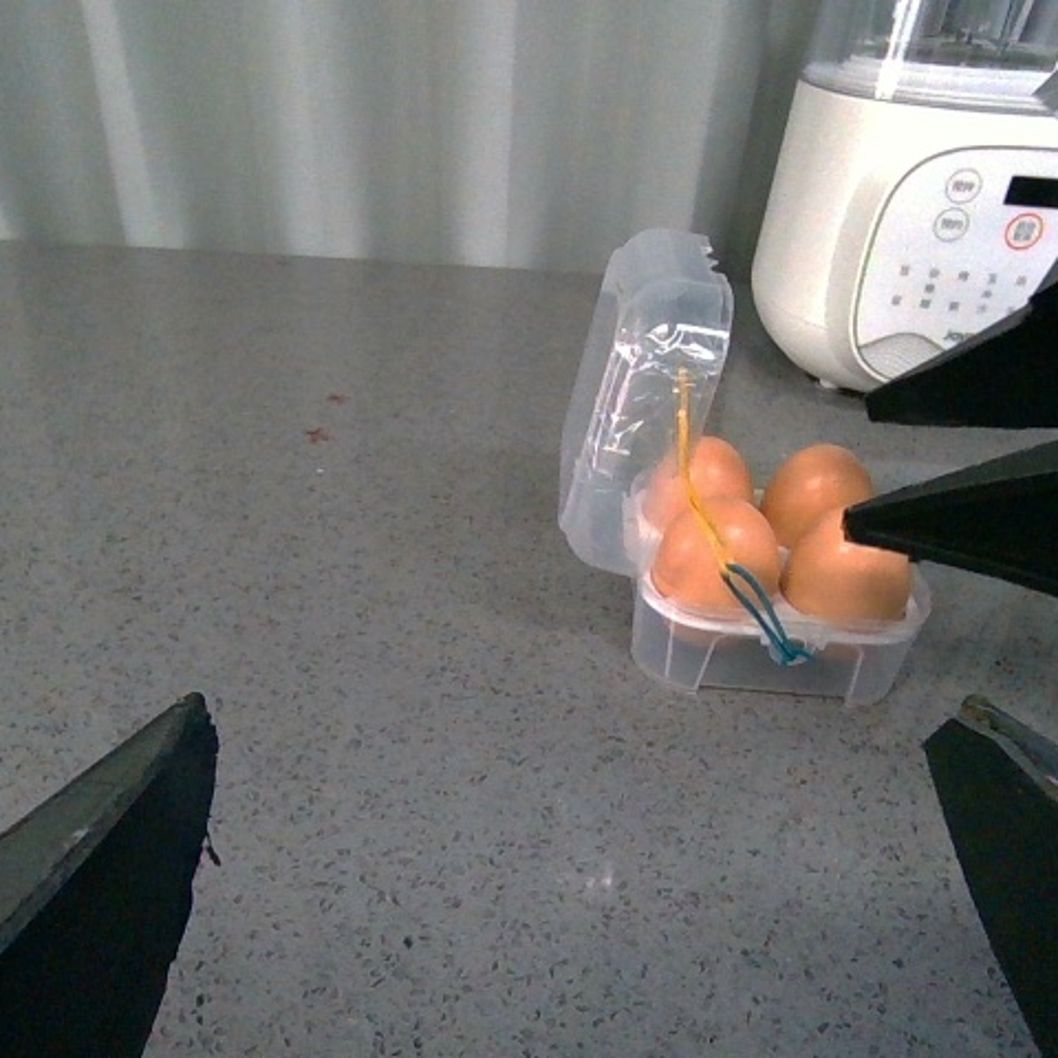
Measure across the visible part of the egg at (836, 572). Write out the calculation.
Physical size ≈ 4.0 cm
Endpoints: (798, 543), (897, 618)
Size in the image = √((897 - 798)² + (618 - 543)²) = 124 px
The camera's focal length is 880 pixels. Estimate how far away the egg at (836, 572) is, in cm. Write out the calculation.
Distance = focal length × physical size / size in the image = 880 × 4.0 / 124 = 28.4 cm
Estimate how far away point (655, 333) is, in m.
0.252
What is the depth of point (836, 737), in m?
0.296
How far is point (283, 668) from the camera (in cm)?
31.0
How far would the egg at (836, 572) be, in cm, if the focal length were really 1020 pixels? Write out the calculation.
Distance = focal length × physical size / size in the image = 1020 × 4.0 / 124 = 32.9 cm
